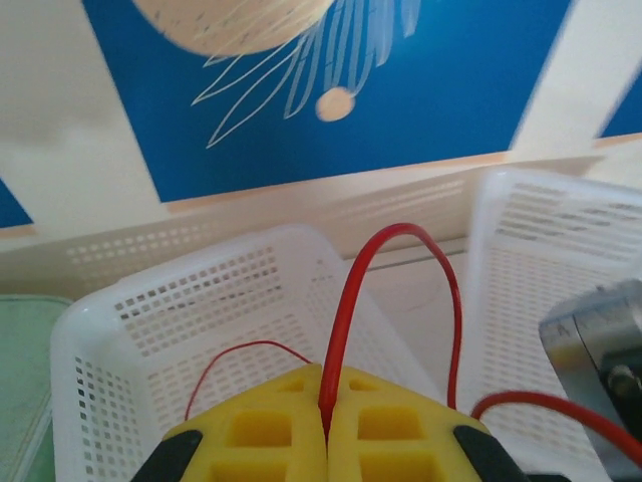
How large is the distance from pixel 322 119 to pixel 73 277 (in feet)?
1.118

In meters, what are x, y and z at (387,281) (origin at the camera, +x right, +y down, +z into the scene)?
(0.086, 0.054, 0.514)

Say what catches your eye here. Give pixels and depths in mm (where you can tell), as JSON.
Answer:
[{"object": "white basket", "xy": [201, 311], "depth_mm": 424}, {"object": "red cable", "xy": [346, 301]}]

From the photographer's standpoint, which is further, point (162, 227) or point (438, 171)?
point (438, 171)

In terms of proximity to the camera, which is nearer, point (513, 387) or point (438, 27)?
point (438, 27)

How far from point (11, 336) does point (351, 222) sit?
14.58 inches

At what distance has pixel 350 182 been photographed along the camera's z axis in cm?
45.9

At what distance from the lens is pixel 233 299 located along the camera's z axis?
43.7 cm

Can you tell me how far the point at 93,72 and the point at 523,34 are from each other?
38.4cm

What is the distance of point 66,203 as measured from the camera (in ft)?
1.266

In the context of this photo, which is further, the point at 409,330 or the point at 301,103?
the point at 409,330

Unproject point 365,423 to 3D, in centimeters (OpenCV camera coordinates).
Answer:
(0.8, 3.3, 7.1)

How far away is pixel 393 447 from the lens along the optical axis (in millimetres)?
60

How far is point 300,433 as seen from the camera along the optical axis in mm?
64

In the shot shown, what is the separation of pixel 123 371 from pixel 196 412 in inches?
3.21

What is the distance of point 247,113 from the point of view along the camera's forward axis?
36.5 cm

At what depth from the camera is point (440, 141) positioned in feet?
1.465

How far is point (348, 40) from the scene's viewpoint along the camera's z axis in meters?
0.339
